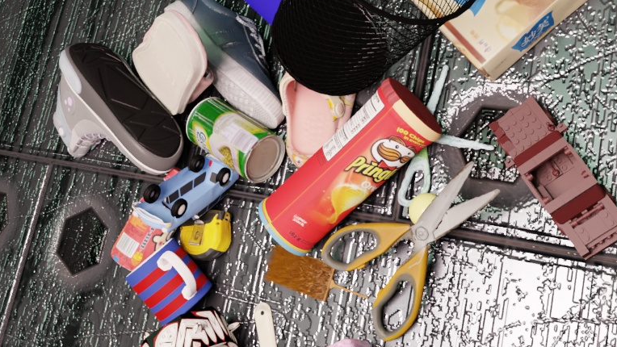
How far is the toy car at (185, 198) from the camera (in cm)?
91.3
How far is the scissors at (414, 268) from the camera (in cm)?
78.7
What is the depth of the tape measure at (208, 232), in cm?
93.7
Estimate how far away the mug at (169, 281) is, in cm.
88.7
